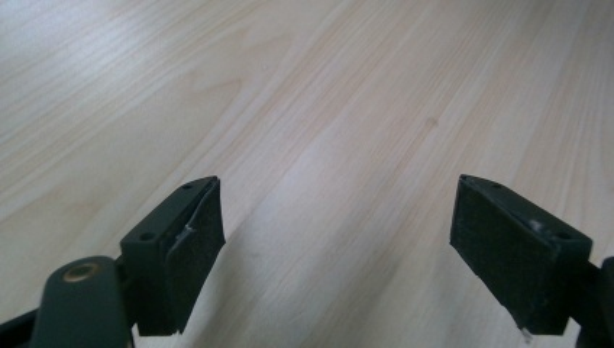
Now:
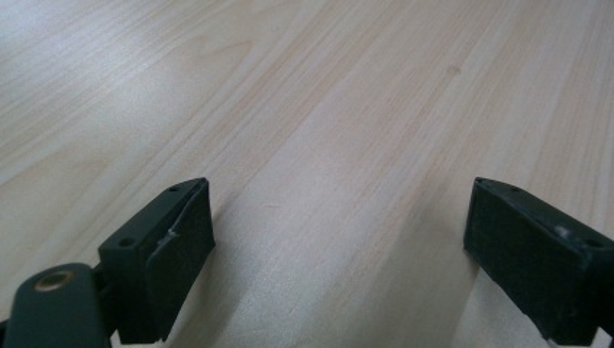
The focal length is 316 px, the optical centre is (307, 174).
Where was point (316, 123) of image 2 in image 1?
[299, 172]
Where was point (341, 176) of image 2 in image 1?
[319, 226]
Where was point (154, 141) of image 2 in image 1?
[145, 183]
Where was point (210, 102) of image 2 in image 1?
[200, 144]
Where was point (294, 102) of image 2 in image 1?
[280, 148]
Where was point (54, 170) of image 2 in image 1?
[49, 208]
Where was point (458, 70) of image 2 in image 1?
[435, 122]
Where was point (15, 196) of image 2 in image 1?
[11, 234]
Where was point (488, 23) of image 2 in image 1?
[468, 74]
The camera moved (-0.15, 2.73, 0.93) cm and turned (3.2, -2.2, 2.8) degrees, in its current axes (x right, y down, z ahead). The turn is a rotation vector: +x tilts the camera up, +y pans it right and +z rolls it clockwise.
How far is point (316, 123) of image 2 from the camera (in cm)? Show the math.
Match in image 1: (299, 172)
Lens distortion: small
Corrected for the turn = (299, 172) rotated by (-3.2, 2.2, -2.8) degrees = (311, 190)
Parallax in y = 190 - 123 = 67 px
Pixels from centre = 190 - 174 = 16 px
Depth = (focal length × move down - pixels from centre × move ahead) / parallax = (316 × 2.73 - 16 × 0.93) / 67 = (862.68 - 14.88) / 67 = 847.8 / 67 = 12.7 cm
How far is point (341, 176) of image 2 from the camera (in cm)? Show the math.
Match in image 1: (319, 226)
Lens distortion: small
Corrected for the turn = (319, 226) rotated by (-3.2, 2.2, -2.8) degrees = (334, 243)
Parallax in y = 243 - 176 = 67 px
Pixels from centre = 243 - 174 = 69 px
Depth = (focal length × move down - pixels from centre × move ahead) / parallax = (316 × 2.73 - 69 × 0.93) / 67 = (862.68 - 64.17) / 67 = 798.51 / 67 = 11.9 cm
